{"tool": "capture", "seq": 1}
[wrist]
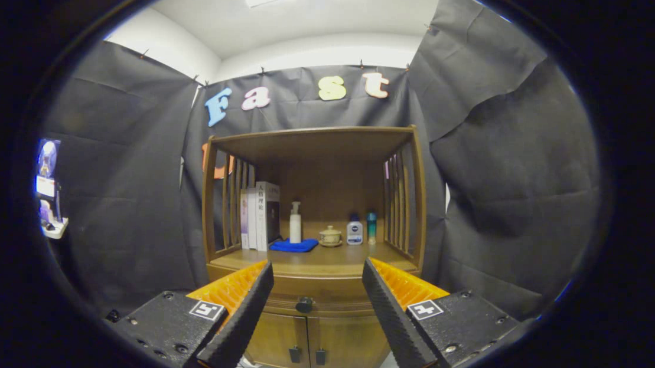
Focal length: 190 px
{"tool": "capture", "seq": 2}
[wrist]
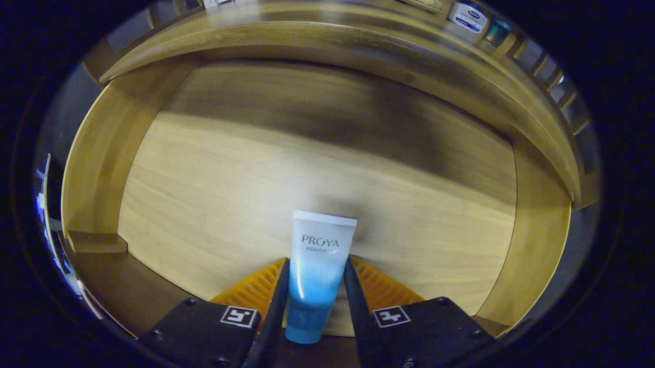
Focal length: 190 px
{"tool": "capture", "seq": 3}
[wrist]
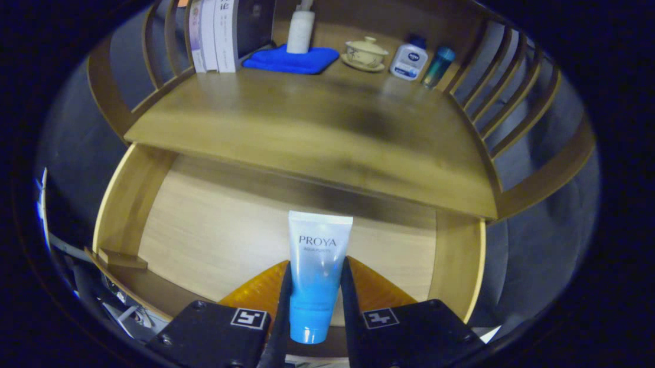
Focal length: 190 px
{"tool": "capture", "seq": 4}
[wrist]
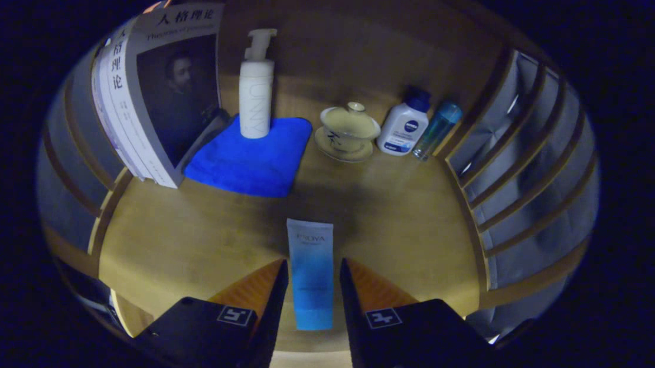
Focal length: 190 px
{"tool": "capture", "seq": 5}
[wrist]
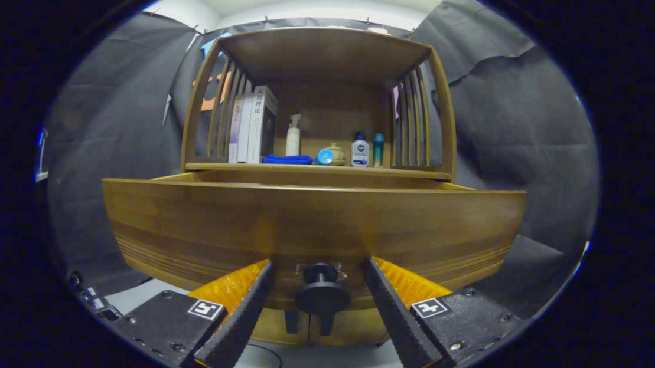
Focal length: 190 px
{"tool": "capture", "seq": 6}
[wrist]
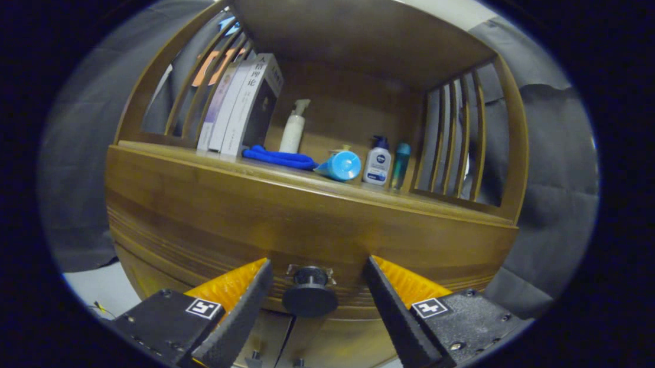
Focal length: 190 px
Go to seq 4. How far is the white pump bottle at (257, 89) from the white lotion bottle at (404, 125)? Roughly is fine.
approximately 20 cm

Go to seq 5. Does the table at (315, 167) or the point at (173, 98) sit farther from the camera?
the point at (173, 98)

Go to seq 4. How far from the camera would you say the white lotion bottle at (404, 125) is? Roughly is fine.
approximately 24 cm

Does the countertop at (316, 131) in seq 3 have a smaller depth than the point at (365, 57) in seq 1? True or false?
true

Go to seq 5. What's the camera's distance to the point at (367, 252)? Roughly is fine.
approximately 14 cm

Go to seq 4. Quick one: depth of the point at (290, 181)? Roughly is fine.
approximately 21 cm

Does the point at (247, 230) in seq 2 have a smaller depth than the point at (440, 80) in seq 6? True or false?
true

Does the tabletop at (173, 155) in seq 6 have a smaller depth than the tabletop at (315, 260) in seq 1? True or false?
true

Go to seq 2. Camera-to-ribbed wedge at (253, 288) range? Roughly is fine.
approximately 9 cm

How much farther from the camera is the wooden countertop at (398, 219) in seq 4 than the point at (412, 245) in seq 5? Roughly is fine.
7 cm

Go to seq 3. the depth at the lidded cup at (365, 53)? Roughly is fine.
approximately 25 cm

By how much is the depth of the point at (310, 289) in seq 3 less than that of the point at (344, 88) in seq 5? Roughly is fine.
52 cm

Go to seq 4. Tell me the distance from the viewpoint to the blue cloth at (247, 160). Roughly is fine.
approximately 20 cm

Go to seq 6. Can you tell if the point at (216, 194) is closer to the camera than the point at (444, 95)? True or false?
true

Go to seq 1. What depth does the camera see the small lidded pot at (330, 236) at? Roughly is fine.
approximately 66 cm

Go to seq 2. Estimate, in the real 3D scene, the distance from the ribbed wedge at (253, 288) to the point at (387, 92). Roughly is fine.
approximately 22 cm

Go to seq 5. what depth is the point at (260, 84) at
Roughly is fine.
approximately 62 cm

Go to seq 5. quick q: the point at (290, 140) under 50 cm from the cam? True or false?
false

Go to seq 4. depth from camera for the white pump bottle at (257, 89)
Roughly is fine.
approximately 20 cm

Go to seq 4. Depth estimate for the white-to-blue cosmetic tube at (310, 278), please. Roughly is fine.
approximately 15 cm

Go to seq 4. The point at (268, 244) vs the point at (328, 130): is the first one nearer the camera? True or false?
true

